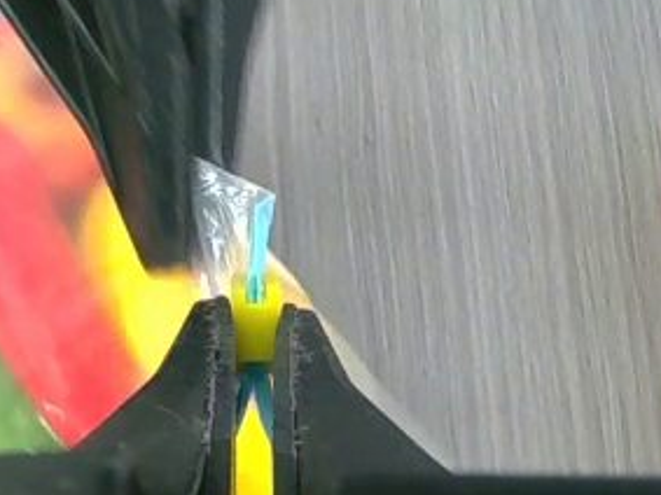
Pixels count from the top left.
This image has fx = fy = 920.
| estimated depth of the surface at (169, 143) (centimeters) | 14.4 |
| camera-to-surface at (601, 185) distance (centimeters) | 51.0 |
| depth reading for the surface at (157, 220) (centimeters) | 15.4 |
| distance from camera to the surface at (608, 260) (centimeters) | 50.0 |
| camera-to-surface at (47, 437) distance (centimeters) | 23.3 |
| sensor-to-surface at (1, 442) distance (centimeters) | 23.4 |
